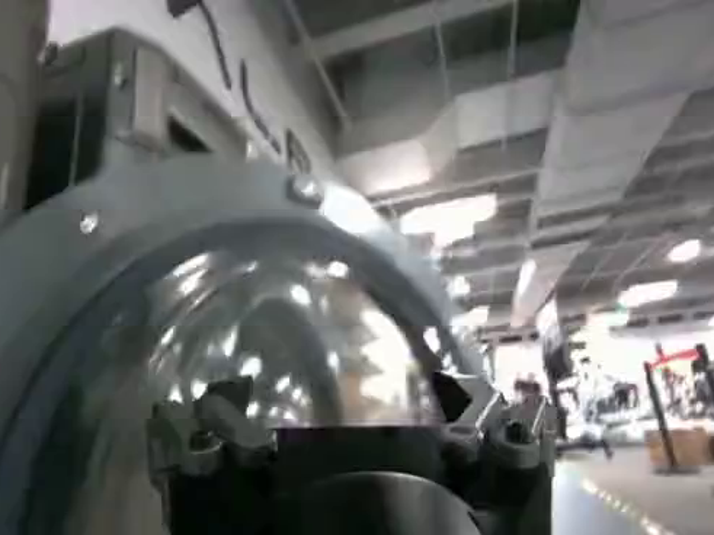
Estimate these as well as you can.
> Depth of the spot at pixel (295,41) from the viewer? Measure in m.
4.47 m.
> What's the z-distance of the spot at pixel (66,26) from the camera? Measure in m.
1.54 m.
> How far does the camera sit from the spot at pixel (213,74)? Measure in m.
2.66 m.
> Which of the spot at pixel (189,124) and the spot at pixel (441,89) is at the front, depth-wise?
The spot at pixel (189,124).
> Is distance camera to the spot at pixel (601,160) smaller than 2 m?
No.
> I want to know how far the spot at pixel (695,41) is from the camera. Measure in m.
4.22 m.
